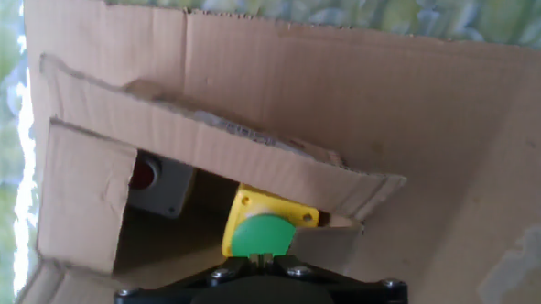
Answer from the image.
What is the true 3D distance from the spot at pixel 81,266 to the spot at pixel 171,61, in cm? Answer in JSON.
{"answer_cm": 20}
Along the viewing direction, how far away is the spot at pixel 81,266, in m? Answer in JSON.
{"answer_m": 0.28}
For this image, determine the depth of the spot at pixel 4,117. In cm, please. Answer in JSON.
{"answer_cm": 44}
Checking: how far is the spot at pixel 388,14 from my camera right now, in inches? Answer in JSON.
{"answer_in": 14}
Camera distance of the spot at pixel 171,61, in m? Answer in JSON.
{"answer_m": 0.39}
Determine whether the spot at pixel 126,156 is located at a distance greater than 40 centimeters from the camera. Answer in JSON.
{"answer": false}
